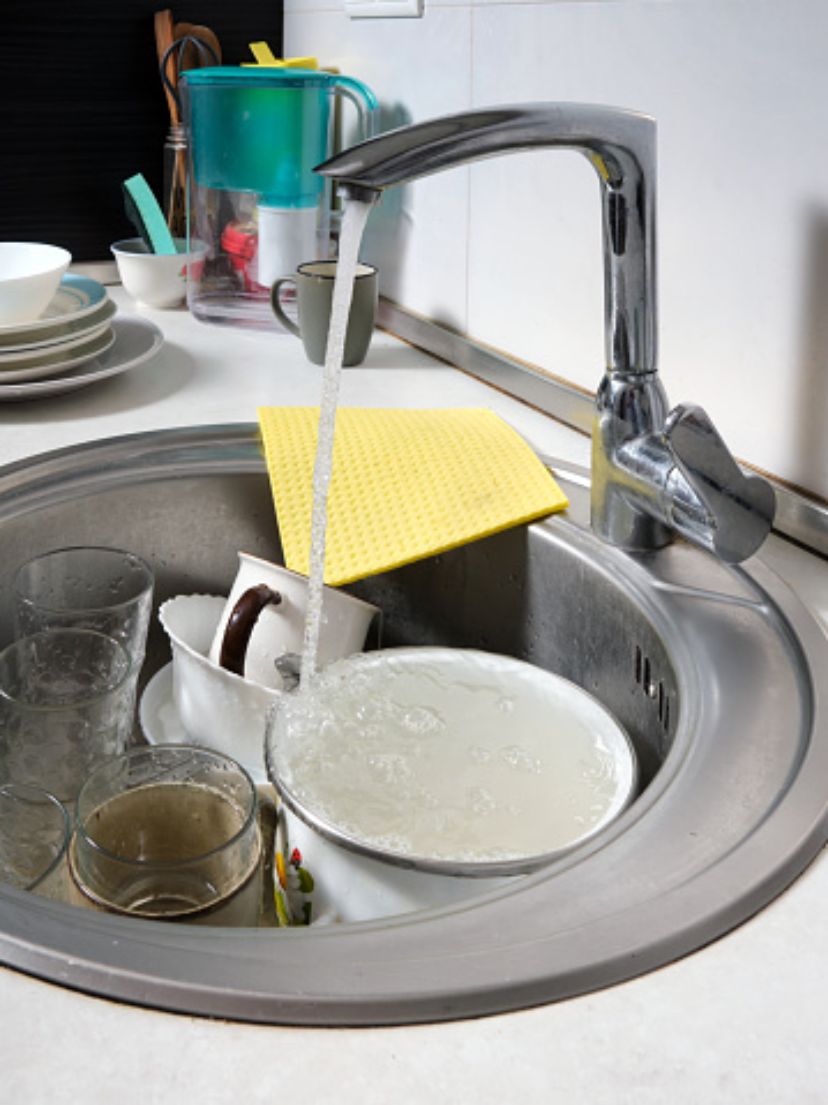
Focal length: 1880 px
Depth estimate for the teal water filter pitcher at (259, 178), please. Measure in millimetres. Roughly is fine. Leave out the unit. Answer: 1544
What depth would a depth sensor at the camera report for the white bowl filled with water at (441, 773) in millimetres? Roughly is fine. Leave out the unit. Answer: 981
Depth-wise, the spot at (217, 153) or the yellow microfiber cloth at (400, 485): which comes first? Answer: yellow microfiber cloth at (400, 485)
How far apart are the yellow microfiber cloth at (400, 485) and the teal water filter pitcher at (259, 178) in real space, point to point in millimetres? Roughly is fine. Leave out the unit. Answer: 455
Need depth of the spot at (501, 674) from the camera. Measure in millimetres. Roughly is fine. Leave out the unit. Answer: 1041
Find the real distance, not the image one, between the spot at (501, 674) and the white bowl filled with water at (441, 773). Measure in millimetres. Roughly is fine. Leave out the unit. Answer: 84
Tell me: the spot at (425, 298) or the spot at (808, 453), which is nearer the camera? Answer: spot at (808, 453)
